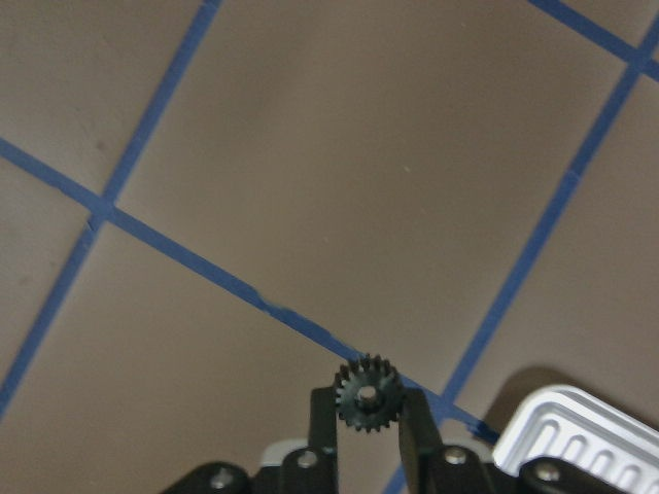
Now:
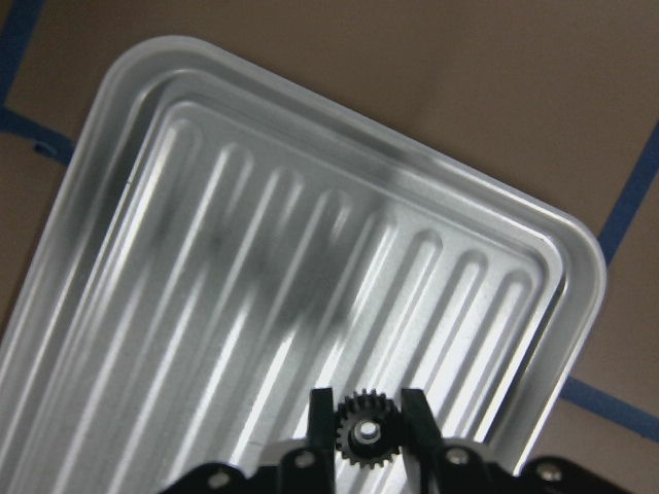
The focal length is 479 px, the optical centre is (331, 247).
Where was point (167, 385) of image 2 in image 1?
out of view
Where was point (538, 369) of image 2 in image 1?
out of view
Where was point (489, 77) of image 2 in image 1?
out of view
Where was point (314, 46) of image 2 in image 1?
[624, 378]
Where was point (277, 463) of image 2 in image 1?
on the gripper
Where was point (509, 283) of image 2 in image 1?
out of view
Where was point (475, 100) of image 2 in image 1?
out of view
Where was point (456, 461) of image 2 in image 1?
on the gripper
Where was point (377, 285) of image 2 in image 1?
out of view
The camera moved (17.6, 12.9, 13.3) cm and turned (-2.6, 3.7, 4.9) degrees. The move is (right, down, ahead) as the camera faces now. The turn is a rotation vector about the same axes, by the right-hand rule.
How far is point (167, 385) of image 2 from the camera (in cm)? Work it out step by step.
Same point in image 1: out of view, so can't triangulate
Estimated depth ≈ 19.0 cm
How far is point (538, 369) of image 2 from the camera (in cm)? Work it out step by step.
Same point in image 1: out of view, so can't triangulate
Estimated depth ≈ 19.8 cm
